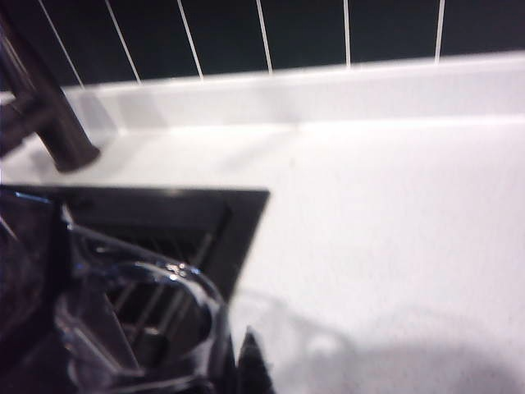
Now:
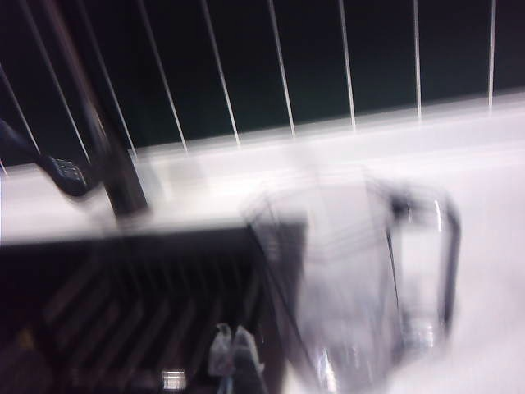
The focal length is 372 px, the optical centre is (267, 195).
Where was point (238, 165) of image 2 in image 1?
[204, 111]
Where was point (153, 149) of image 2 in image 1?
[105, 85]
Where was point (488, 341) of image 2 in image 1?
out of view
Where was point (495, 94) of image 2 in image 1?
out of view
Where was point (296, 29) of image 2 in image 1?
out of view
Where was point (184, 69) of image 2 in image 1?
out of view
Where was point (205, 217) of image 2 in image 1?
[161, 178]
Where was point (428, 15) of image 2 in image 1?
out of view
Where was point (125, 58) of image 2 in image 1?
out of view
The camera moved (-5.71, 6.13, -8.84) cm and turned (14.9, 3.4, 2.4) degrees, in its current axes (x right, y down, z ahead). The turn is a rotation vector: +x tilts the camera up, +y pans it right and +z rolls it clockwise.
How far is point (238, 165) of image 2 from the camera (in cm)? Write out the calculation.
Same point in image 1: (204, 111)
Lens distortion: small
Without the rotation = (204, 111) rotated by (-14.9, -3.4, -2.4) degrees = (181, 212)
Disparity in x = 181 − 238 = -57 px
Pixels from centre = 181 − 267 = -86 px
Depth = (focal length × move right − pixels from centre × move ahead) / disparity = (372 × (-5.71) − (-86) × (-8.84)) / (-57) = (-2124.12 − 760.24) / (-57) = -2884.36 / (-57) = 50.6 cm
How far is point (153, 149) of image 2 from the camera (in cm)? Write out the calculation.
Same point in image 1: (105, 85)
Lens distortion: small
Without the rotation = (105, 85) rotated by (-14.9, -3.4, -2.4) degrees = (83, 190)
Disparity in x = 83 − 153 = -70 px
Pixels from centre = 83 − 267 = -184 px
Depth = (focal length × move right − pixels from centre × move ahead) / disparity = (372 × (-5.71) − (-184) × (-8.84)) / (-70) = (-2124.12 − 1626.56) / (-70) = -3750.68 / (-70) = 53.6 cm
